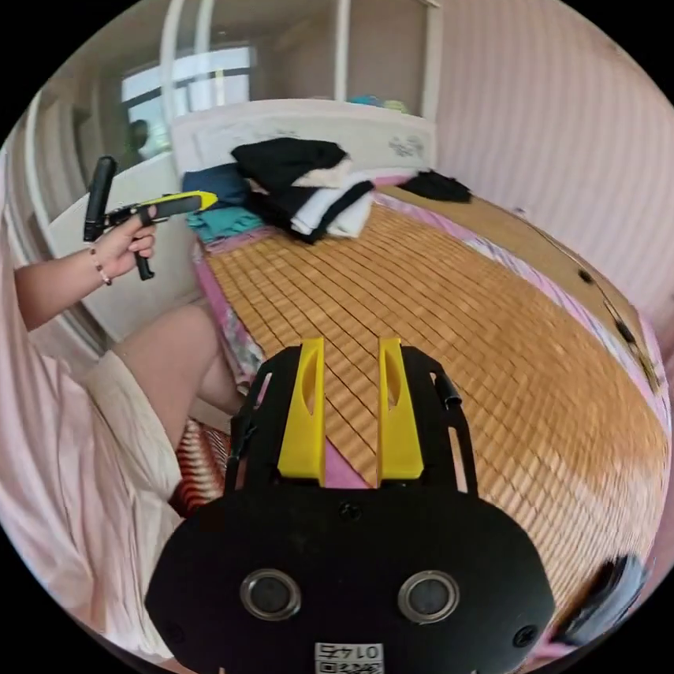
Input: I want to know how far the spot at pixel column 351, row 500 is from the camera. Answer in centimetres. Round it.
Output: Looks like 5 centimetres.
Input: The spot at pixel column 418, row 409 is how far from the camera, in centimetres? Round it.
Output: 7 centimetres.
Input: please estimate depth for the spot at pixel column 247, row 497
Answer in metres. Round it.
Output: Its depth is about 0.05 metres.
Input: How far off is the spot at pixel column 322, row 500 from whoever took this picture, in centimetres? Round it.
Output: Somewhere near 5 centimetres.
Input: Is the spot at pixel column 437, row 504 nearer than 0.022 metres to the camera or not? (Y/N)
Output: N.
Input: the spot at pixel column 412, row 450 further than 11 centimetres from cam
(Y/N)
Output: N.
